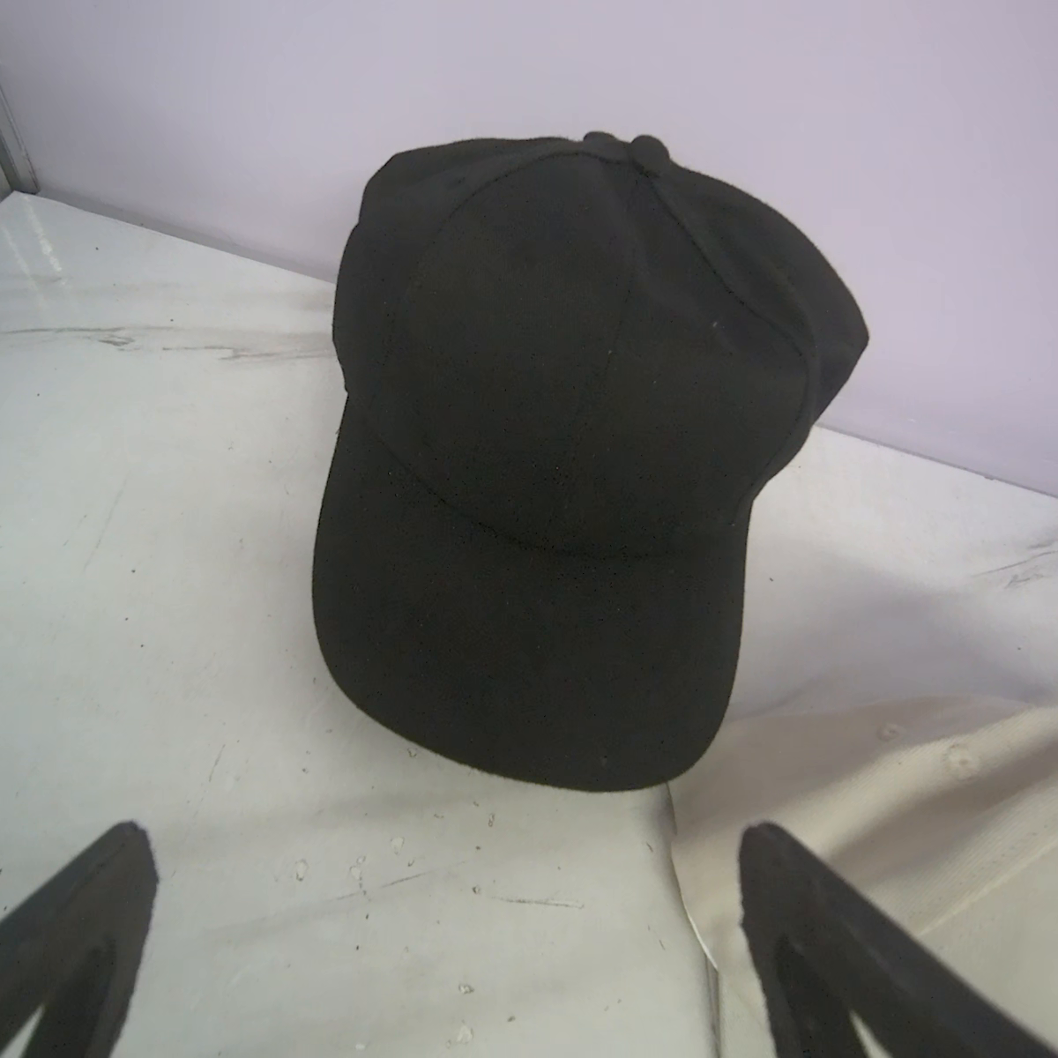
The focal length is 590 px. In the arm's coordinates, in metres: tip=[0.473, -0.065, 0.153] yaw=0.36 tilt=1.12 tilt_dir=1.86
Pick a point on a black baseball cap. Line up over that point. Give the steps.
Black baseball cap: at (562, 457)
Where the gripper would land: (394, 928)
Gap right in the image ~ 0.044 m
Gap up in the image ~ 0.122 m
Image right, in the arm's axes = (cos(yaw), sin(yaw)) = (cos(0.36), sin(0.36)) = (0.936, 0.352)
Image up, in the arm's axes = (-sin(yaw), cos(yaw)) = (-0.352, 0.936)
Move = gap right * image right + gap up * image up = 0.044 * (0.936, 0.352) + 0.122 * (-0.352, 0.936) = (-0.002, 0.130) m
New position = tip + move = (0.473, -0.065) + (-0.002, 0.130) = (0.471, 0.065) m
Distance to move = sqrt((-0.002)**2 + 0.130**2) = 0.130 m
Lined up before the move (within 0.02 m)? 0.130 >= 0.02, so no
